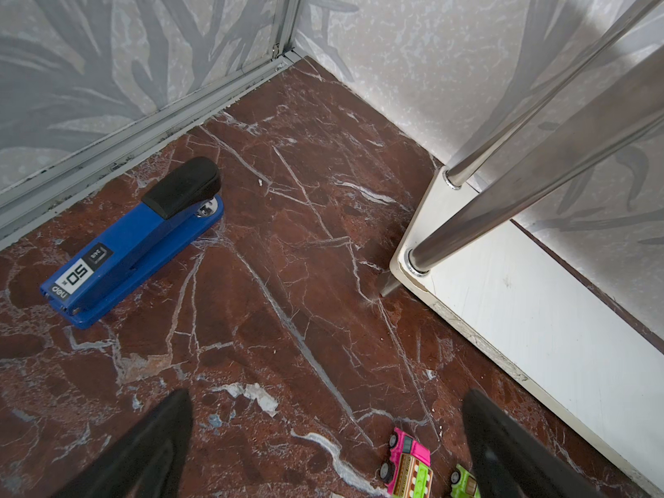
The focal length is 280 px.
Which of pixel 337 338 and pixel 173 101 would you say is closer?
pixel 337 338

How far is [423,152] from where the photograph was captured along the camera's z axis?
512 millimetres

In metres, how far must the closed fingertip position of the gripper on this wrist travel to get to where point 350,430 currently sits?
0.19

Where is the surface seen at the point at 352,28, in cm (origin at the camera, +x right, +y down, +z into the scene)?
(3.6, -35.5, 47.9)

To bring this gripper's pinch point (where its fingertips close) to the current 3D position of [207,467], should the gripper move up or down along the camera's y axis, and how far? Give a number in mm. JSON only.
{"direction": "down", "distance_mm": 96}

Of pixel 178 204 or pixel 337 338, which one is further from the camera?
pixel 337 338

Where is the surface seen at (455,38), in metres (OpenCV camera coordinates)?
(0.191, -0.305, 0.434)

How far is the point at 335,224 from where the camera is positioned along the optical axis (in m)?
0.35

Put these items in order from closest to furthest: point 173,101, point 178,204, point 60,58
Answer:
point 178,204 → point 60,58 → point 173,101

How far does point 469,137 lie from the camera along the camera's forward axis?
1.686ft

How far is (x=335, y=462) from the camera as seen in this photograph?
0.24 m

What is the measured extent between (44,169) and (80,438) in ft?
0.85

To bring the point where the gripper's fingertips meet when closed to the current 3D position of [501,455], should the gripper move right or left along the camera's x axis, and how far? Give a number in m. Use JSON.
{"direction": "right", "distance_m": 0.046}

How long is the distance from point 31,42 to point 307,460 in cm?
38.9

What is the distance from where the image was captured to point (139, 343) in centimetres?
21.6

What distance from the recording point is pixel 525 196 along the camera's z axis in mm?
187

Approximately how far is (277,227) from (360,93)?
35.5cm

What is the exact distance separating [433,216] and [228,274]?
234mm

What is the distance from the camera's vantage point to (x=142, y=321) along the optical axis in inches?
8.80

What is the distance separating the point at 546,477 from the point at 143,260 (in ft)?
0.89

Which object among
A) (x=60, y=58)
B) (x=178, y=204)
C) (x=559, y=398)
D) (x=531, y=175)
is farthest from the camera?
(x=559, y=398)

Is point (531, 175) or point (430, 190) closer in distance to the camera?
point (531, 175)

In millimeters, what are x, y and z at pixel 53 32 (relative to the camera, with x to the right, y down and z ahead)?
(-235, -171, 233)

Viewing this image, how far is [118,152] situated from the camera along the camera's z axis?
300 millimetres

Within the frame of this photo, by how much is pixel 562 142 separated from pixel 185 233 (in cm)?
29.3

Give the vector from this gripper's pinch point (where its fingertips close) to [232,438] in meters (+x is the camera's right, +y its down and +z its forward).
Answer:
(-0.075, 0.085, 0.120)

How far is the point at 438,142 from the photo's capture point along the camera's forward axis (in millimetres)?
539
